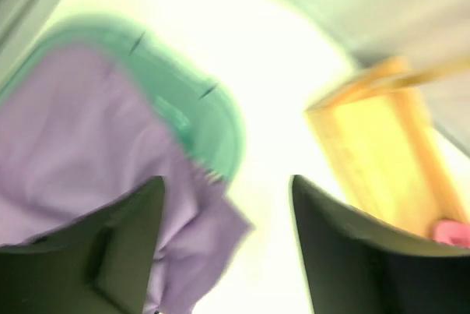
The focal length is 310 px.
Q: How far forward until the jaws are level with the purple cloth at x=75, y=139? Tell me briefly.
A: The purple cloth: 100 mm.
Q: How much left-right adjustment before the fingers are lined up with the purple cloth? Tell me briefly.
A: 140 mm to the left.
